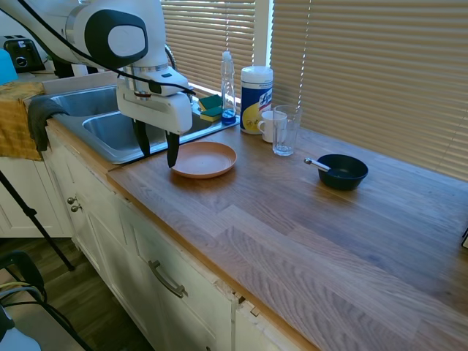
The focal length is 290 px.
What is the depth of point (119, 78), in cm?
63.2
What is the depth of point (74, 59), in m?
0.479
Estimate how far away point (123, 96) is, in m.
0.628
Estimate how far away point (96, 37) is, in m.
0.424
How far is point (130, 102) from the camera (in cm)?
62.2
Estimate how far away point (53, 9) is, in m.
0.461
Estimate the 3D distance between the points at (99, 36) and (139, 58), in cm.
7.3
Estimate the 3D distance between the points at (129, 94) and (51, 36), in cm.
17.5
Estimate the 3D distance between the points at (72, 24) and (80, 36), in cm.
2.6
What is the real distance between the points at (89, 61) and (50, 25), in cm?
8.3
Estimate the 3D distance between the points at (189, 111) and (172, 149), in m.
0.101
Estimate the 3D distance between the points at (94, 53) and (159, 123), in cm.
18.5
